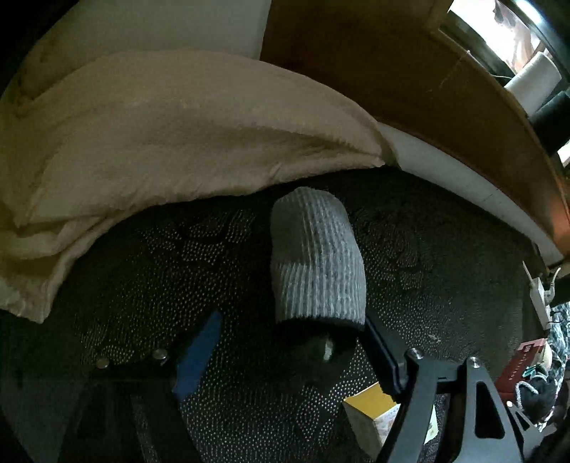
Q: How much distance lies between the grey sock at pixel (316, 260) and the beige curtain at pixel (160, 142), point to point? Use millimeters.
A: approx. 112 millimetres
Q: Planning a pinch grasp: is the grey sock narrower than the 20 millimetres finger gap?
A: no
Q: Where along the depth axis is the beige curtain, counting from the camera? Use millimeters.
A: approx. 103 millimetres
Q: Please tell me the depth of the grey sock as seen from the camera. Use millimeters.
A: approx. 103 millimetres
